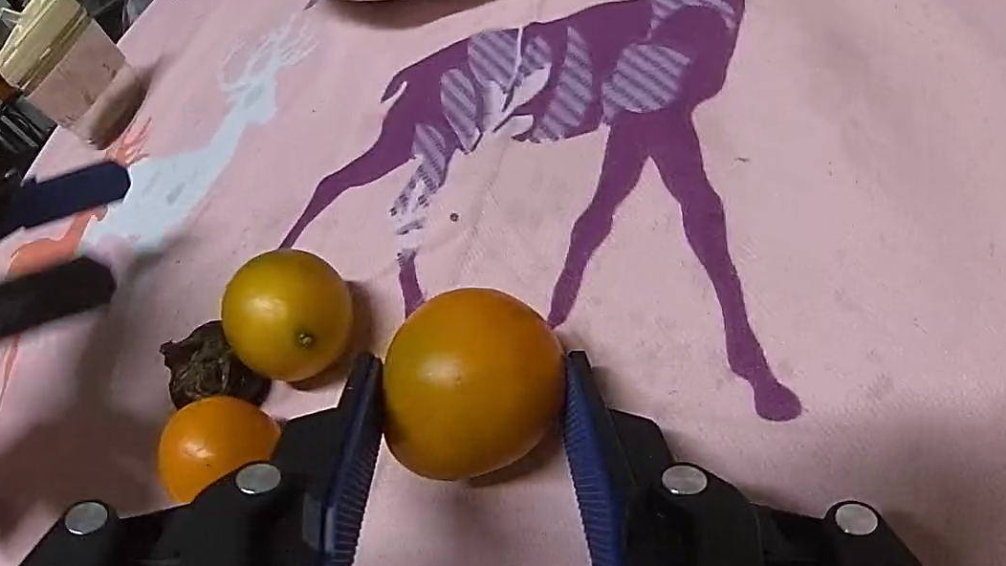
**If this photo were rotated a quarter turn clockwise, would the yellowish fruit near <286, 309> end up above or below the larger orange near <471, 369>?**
above

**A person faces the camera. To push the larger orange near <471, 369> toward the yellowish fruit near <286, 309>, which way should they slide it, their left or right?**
right

